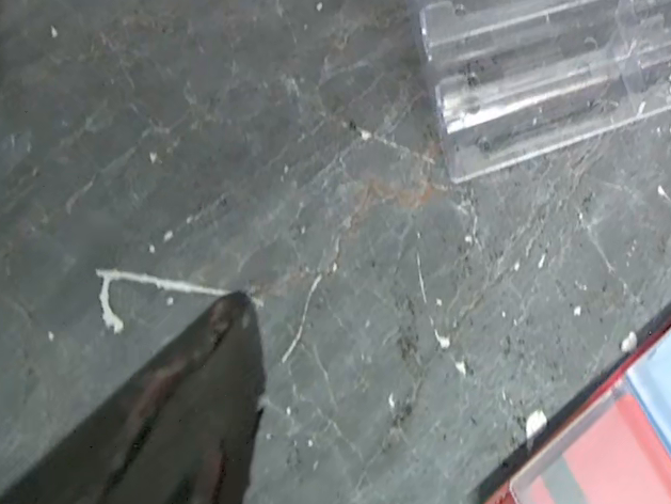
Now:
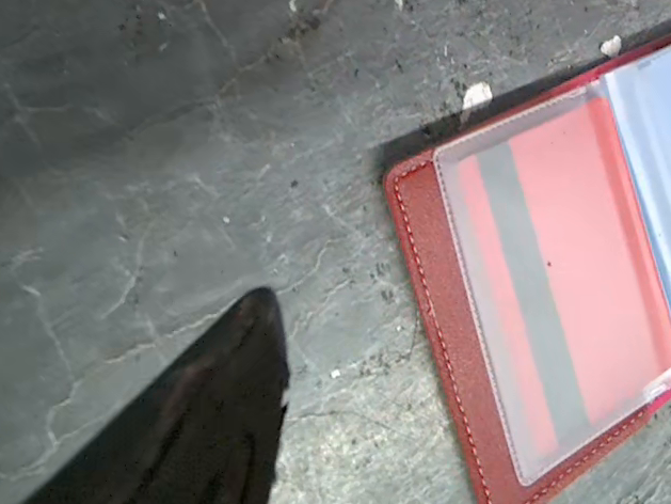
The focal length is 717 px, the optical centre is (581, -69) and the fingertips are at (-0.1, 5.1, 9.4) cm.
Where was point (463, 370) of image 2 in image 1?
out of view
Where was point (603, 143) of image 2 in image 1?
[637, 431]
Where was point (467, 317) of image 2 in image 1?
out of view
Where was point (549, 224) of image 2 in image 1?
out of view
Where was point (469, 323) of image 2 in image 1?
out of view
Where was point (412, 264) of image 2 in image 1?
out of view
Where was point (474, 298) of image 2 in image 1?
out of view
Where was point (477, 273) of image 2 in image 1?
out of view
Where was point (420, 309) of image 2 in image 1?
out of view
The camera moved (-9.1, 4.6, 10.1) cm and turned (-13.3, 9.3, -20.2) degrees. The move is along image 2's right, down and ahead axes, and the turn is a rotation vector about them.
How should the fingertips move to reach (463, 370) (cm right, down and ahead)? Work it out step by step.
Same point in image 1: out of view, so can't triangulate
Estimated depth ≈ 20.5 cm
Right of the camera ≈ -3.4 cm
Down from the camera ≈ 11.8 cm
Offset = (right, down, depth) − fingertips = (-3.4, 11.8, 20.5) − (-0.1, 5.1, 9.4) = (-3.3, 6.7, 11.1) cm
Between the fingers? no
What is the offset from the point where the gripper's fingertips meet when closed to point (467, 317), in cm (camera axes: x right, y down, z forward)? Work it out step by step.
Same point in image 1: out of view, so can't triangulate
Estimated depth ≈ 20.7 cm
Right of the camera ≈ -3.3 cm
Down from the camera ≈ 10.4 cm
Offset = (right, down, depth) − fingertips = (-3.3, 10.4, 20.7) − (-0.1, 5.1, 9.4) = (-3.2, 5.3, 11.3) cm
Between the fingers? no
